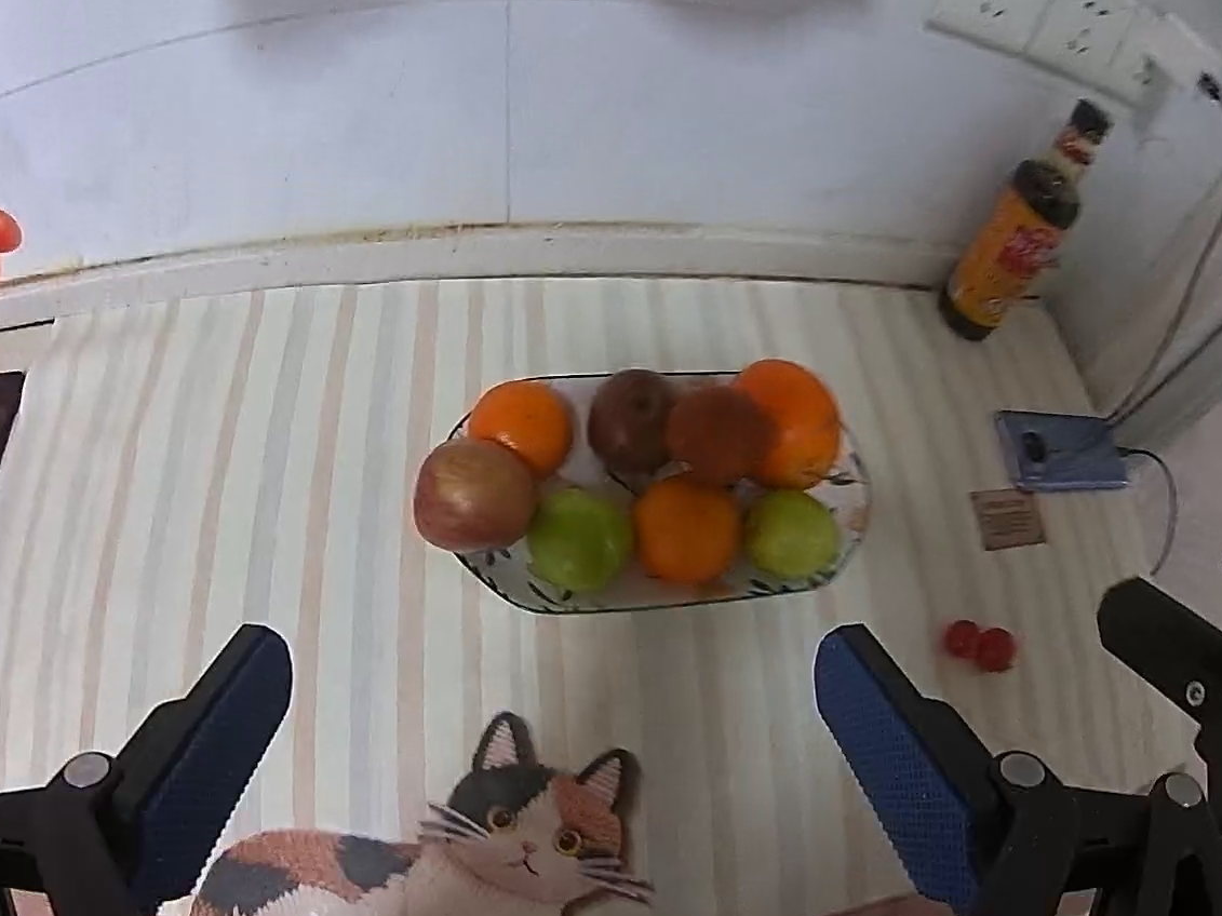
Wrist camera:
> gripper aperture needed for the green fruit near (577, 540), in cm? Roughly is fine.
6 centimeters
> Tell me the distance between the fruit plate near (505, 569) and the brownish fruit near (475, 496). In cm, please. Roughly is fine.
7 centimeters
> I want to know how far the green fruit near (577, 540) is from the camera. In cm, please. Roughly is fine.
35 centimeters
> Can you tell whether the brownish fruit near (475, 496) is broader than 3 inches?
no
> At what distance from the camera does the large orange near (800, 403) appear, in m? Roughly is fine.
0.37 meters
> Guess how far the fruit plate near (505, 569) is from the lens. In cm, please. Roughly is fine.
38 centimeters
